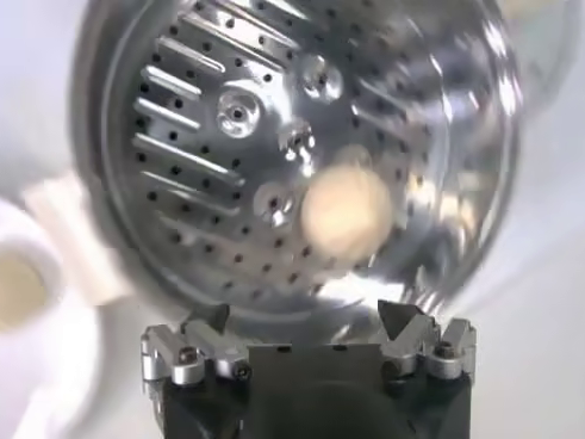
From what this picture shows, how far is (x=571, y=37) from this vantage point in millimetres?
614

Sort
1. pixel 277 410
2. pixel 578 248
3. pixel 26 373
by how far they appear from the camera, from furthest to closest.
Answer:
1. pixel 578 248
2. pixel 26 373
3. pixel 277 410

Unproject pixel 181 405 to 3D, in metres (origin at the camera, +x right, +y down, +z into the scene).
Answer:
(-0.037, 0.062, 0.132)

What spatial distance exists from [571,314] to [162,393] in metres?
0.647

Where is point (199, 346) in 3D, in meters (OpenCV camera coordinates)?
(-0.037, 0.051, 0.158)

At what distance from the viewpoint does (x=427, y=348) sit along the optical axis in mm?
158

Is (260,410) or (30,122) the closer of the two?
(260,410)

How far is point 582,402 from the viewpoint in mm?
578

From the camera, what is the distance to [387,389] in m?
0.141

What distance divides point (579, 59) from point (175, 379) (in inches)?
29.78

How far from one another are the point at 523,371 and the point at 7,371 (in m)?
0.631

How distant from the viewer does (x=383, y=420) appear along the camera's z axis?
0.400 ft

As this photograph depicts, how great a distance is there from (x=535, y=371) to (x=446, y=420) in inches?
21.84

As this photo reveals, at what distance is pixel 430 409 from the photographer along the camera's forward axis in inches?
5.23

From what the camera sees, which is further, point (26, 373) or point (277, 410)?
point (26, 373)

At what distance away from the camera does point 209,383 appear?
14.3 cm

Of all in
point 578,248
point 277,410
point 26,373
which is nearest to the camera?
point 277,410

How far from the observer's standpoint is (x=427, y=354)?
15.4 centimetres

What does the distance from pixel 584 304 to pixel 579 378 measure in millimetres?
111

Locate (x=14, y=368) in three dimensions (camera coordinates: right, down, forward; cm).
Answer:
(-25.1, 13.4, 35.5)

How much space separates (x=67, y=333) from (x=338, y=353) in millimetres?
308

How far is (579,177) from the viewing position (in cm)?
60.4

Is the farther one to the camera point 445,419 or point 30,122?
point 30,122
